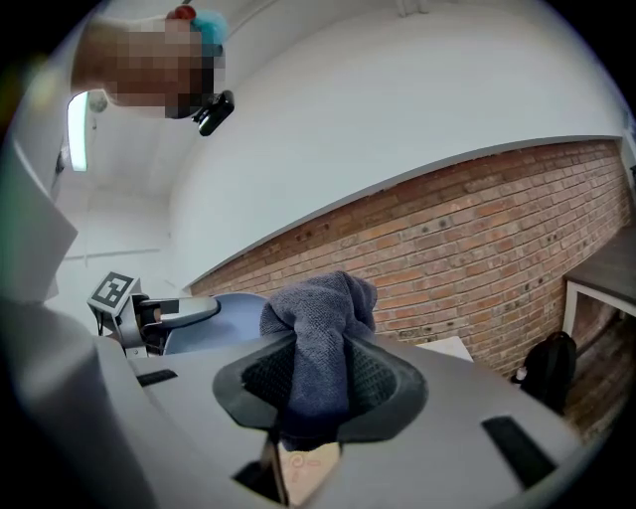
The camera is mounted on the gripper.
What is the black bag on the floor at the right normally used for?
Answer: It is normally used for carrying personal belongings.
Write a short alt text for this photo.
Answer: A gripper holds a bunched grey-blue cloth in a white room with a brick lower wall.
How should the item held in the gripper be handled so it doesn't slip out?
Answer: Pinch a thick fold firmly.
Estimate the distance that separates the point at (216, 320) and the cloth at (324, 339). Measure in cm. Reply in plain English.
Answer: The distance from the point at (216, 320) to the cloth at (324, 339) is 22.7 cm.
